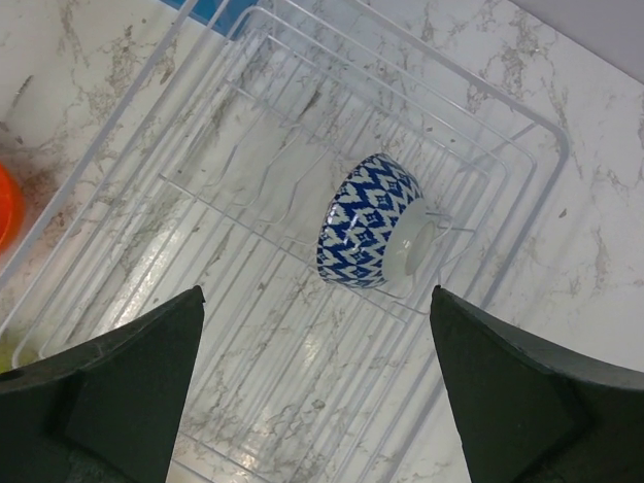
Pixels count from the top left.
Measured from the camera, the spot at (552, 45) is 44 cm away.
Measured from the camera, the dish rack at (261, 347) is 39 cm away.
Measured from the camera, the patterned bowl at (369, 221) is 28 cm away.
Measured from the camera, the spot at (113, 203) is 39 cm away.
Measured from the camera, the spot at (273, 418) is 39 cm away.
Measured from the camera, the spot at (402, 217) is 29 cm away.
